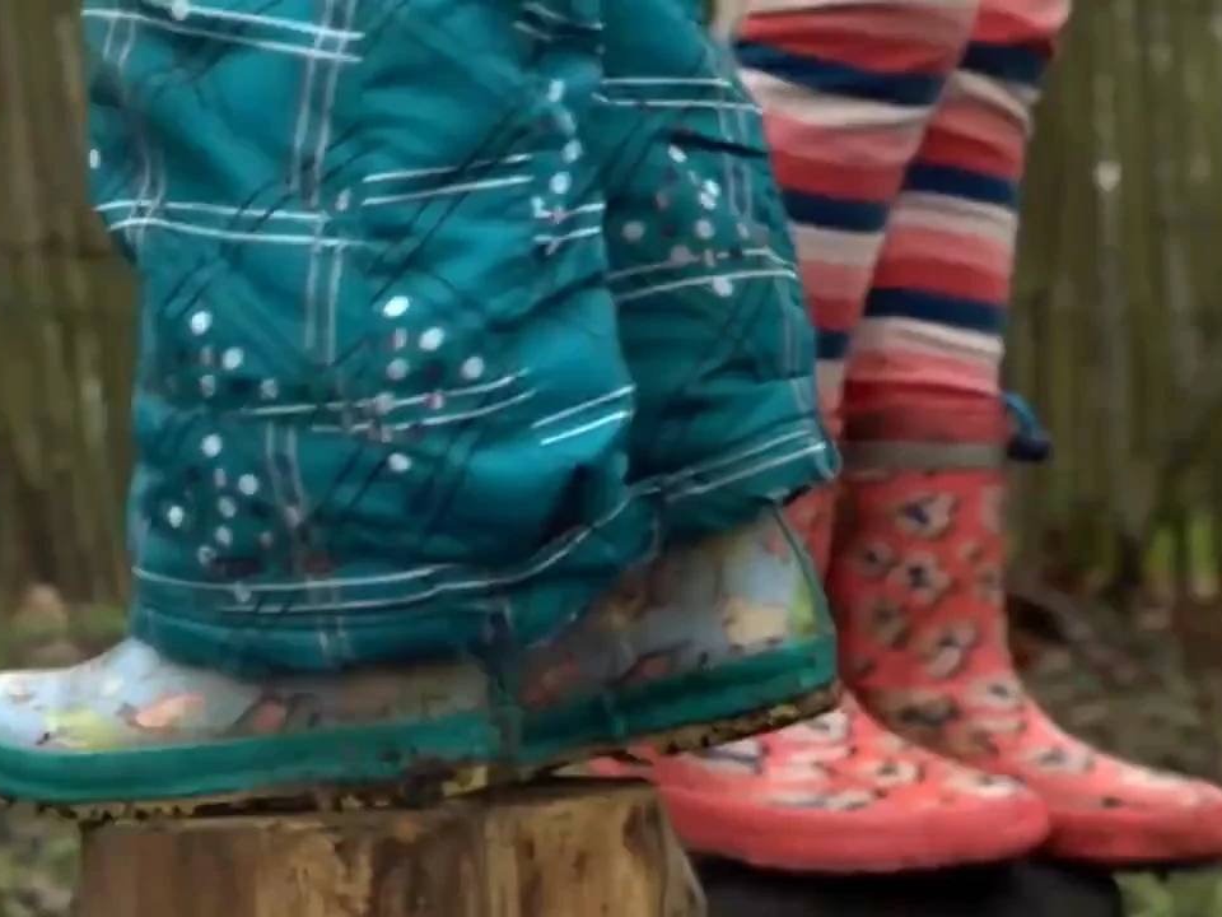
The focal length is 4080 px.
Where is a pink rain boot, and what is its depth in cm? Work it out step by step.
Position in the image: (844, 786)
Opposite edges: (653, 762), (1044, 836)
Size in pixels = √((1044 - 653)² + (836 - 762)²) = 398 px
Real size ≈ 15.0 cm
Depth = focal length · real size / size in pixels = 4080 · 15.0 / 398 = 153.8 cm
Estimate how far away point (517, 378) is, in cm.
114.2
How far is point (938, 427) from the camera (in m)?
1.59
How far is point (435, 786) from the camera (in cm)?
119.2
